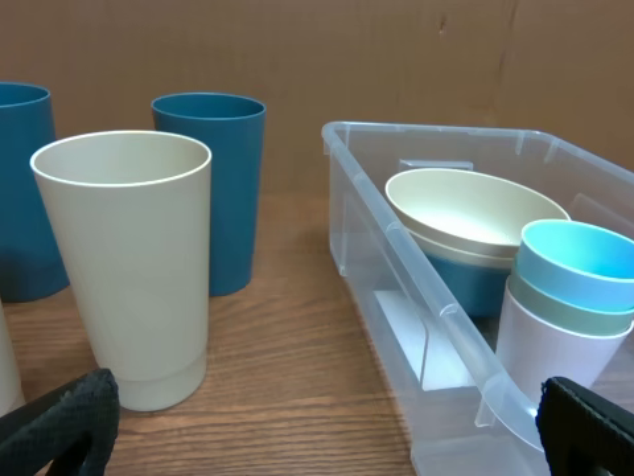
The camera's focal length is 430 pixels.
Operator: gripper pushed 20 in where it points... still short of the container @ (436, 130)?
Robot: nope
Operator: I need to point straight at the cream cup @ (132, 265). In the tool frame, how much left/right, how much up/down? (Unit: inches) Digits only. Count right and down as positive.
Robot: -4.0, 1.4
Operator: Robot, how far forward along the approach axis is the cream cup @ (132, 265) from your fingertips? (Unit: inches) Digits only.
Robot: 4.7
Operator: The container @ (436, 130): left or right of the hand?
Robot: right
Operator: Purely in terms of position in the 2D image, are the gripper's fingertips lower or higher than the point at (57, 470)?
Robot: higher
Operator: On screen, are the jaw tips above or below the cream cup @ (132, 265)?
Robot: below
